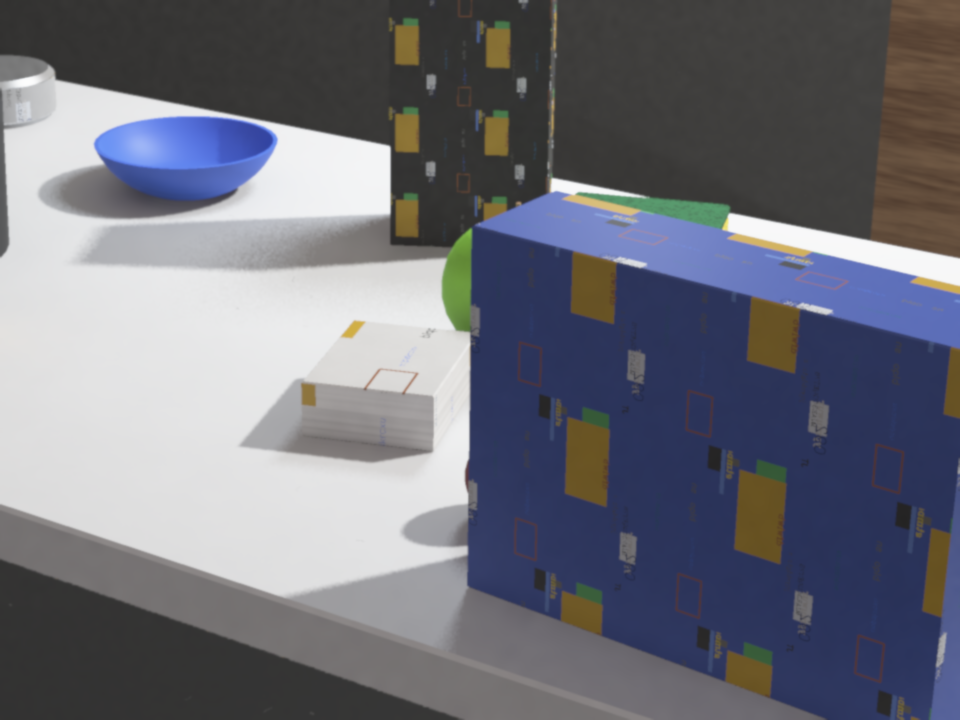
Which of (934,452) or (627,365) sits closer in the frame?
(934,452)

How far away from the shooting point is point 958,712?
81.4cm

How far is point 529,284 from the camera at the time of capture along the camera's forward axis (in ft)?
2.759

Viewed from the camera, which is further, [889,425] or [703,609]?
[703,609]

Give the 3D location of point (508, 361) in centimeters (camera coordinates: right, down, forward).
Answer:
(1.2, 0.1, 86.0)

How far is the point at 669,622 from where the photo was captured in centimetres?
85.1

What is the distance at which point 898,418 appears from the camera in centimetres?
75.8

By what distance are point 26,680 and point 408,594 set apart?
1307 millimetres

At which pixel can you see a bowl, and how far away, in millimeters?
(186, 150), 1454 millimeters

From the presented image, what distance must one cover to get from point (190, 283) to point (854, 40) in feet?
11.656

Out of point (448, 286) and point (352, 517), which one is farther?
point (448, 286)

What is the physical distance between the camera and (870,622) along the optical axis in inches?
31.20

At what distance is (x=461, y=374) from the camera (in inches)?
42.49

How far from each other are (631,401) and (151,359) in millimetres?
395

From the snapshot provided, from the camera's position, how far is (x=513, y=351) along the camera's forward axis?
856 mm

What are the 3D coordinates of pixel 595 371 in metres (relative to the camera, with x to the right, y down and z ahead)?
(0.046, 0.005, 0.834)

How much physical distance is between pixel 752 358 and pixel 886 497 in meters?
0.071

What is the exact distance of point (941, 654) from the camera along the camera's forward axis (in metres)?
0.782
